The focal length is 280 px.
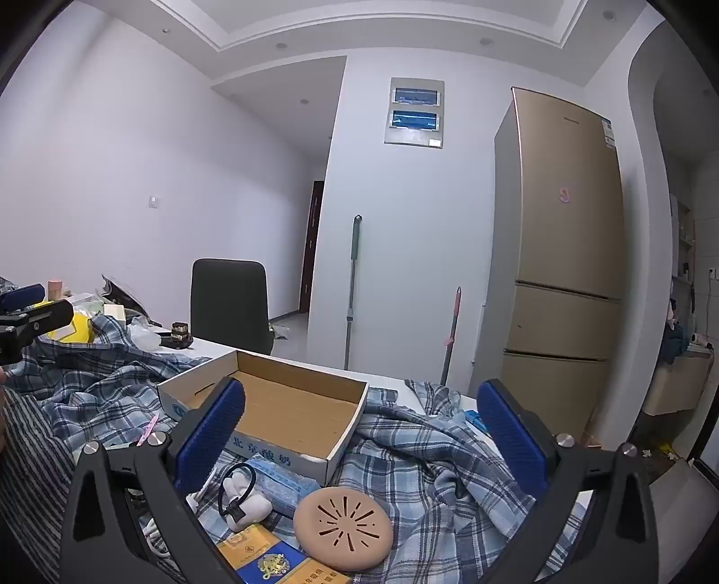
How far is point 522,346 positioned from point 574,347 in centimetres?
23.9

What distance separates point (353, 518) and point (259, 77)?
2.61 metres

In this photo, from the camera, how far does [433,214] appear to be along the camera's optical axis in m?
1.36

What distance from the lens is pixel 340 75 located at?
1.64 m

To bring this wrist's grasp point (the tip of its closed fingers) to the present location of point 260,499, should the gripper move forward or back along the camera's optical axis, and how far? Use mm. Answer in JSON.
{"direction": "forward", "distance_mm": 35}

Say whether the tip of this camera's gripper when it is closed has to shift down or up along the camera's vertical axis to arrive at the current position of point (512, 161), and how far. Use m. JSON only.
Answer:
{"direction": "up", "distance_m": 0.609}

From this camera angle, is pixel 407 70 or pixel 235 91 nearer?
pixel 407 70

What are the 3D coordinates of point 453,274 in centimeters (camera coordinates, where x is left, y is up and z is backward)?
(-49.6, 13.2, -137.1)

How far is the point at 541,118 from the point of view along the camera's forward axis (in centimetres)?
72.8

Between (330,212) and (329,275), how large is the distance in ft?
1.16

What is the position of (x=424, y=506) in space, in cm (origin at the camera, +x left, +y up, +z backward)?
(-6.3, -19.6, -20.3)

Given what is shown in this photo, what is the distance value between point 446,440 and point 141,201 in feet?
6.99

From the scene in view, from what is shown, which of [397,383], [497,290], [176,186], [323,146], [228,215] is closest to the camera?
[397,383]

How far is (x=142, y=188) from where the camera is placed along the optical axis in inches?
53.56

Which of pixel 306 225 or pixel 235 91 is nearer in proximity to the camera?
pixel 235 91

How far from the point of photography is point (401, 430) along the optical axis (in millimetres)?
302

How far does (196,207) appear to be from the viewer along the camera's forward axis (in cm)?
196.5

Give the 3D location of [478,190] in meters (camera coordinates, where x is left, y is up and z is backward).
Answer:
(-0.643, 0.585, -1.288)

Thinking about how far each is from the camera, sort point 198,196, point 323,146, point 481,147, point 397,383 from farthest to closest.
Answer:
1. point 323,146
2. point 198,196
3. point 481,147
4. point 397,383

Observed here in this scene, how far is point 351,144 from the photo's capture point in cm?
141.8

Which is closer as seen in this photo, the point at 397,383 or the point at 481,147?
the point at 397,383

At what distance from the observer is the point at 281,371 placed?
424mm

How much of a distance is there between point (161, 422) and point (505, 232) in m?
1.27

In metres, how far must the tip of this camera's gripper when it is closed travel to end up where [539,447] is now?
0.09

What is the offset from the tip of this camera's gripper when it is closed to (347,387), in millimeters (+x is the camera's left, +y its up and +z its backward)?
(17, -94, -269)

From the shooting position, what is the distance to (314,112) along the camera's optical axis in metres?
2.34

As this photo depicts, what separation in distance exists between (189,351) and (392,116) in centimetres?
154.6
